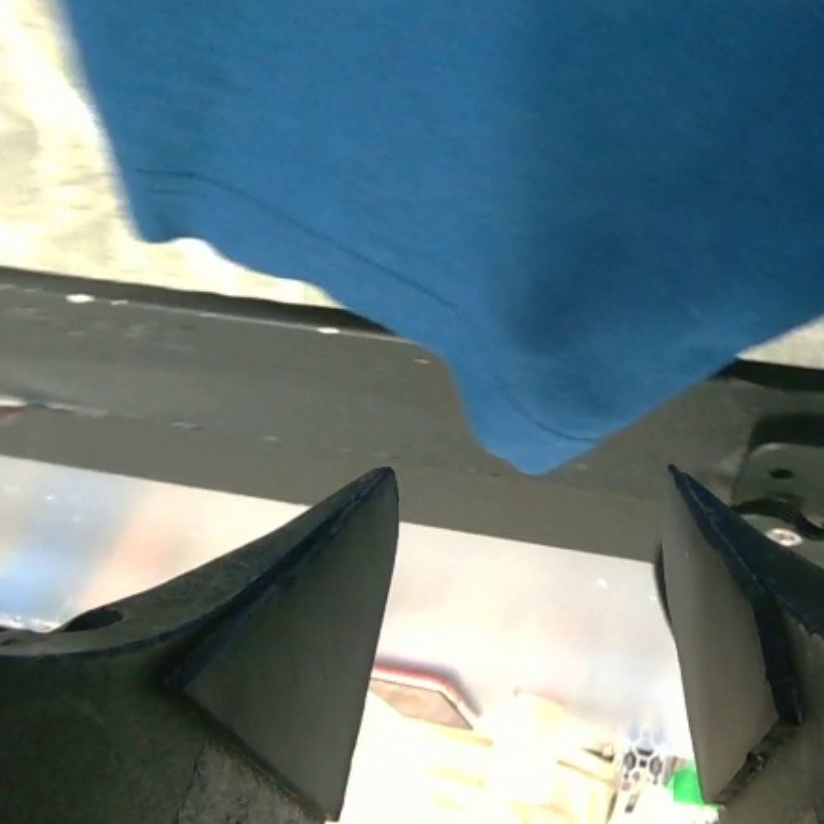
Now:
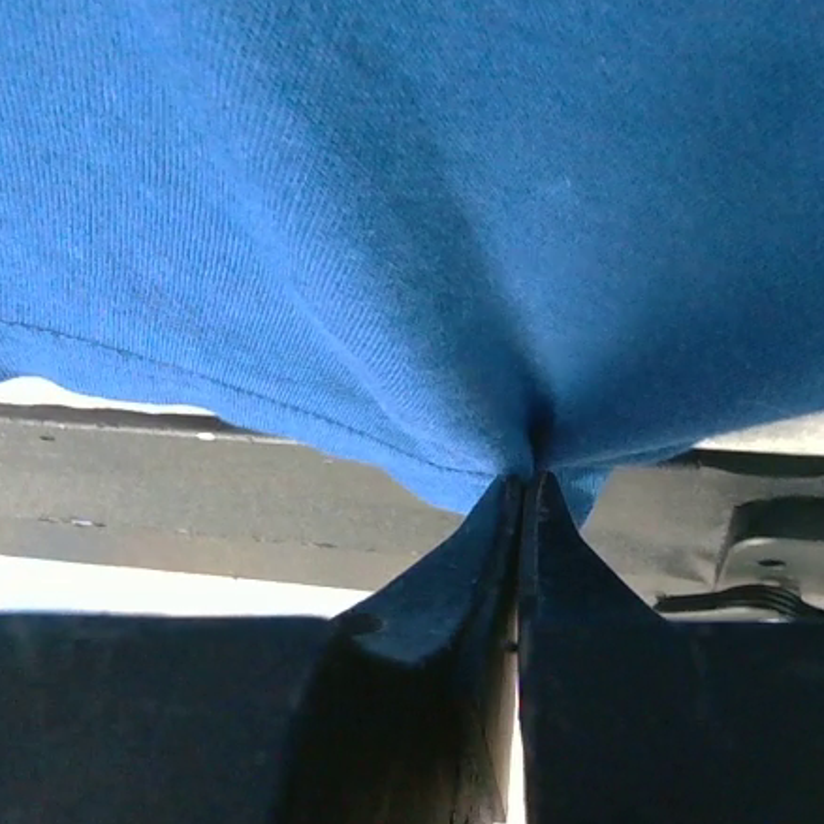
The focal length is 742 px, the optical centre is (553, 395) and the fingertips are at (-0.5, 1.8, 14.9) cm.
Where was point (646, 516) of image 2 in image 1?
[681, 430]
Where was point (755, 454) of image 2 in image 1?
[776, 365]
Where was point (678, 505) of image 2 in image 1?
[710, 416]
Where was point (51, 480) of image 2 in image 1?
[171, 376]
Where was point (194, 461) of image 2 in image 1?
[308, 358]
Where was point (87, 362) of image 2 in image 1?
[247, 225]
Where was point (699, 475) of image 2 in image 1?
[729, 386]
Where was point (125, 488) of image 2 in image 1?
[234, 386]
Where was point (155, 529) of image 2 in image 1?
[243, 435]
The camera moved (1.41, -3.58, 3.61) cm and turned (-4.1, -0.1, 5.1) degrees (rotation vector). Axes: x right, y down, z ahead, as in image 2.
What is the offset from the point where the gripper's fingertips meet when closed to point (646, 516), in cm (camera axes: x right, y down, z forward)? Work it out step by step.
In image 1: (681, 430)
Lens distortion: small
Without the rotation = (681, 430) rotated by (4.1, 0.1, -5.1) degrees = (683, 365)
Disparity in y = 365 - 516 = -151 px
Pixels from centre = 365 - 395 = -30 px
Depth = (focal length · move down - pixels from centre · move ahead) / disparity = (742 · (-3.58) - (-30) · 3.61) / (-151) = (-2656.36 - (-108.3)) / (-151) = -2548.06 / (-151) = 16.9 cm
Right of the camera = (x - centre x) · depth / focal length = (646 - 553) · 16.9 / 742 = 2.1 cm
Down from the camera = (y - centre y) · depth / focal length = (516 - 395) · 16.9 / 742 = 2.8 cm
From the fingertips = (right, down, depth) - fingertips = (2.1, 2.8, 16.9) - (-0.5, 1.8, 14.9) = (2.6, 1.0, 2.0) cm
Would closing now pinch that exact spot? no
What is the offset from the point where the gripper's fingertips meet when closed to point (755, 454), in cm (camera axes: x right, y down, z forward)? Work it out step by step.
In image 1: (776, 365)
Lens distortion: small
Without the rotation = (776, 365) rotated by (4.1, 0.1, -5.1) degrees = (773, 292)
Disparity in y = 292 - 454 = -162 px
Pixels from centre = 292 - 395 = -103 px
Depth = (focal length · move down - pixels from centre · move ahead) / disparity = (742 · (-3.58) - (-103) · 3.61) / (-162) = (-2656.36 - (-371.83)) / (-162) = -2284.53 / (-162) = 14.1 cm
Right of the camera = (x - centre x) · depth / focal length = (755 - 553) · 14.1 / 742 = 3.8 cm
Down from the camera = (y - centre y) · depth / focal length = (454 - 395) · 14.1 / 742 = 1.1 cm
From the fingertips = (right, down, depth) - fingertips = (3.8, 1.1, 14.1) - (-0.5, 1.8, 14.9) = (4.3, -0.7, -0.8) cm
Would closing now pinch that exact spot? maybe
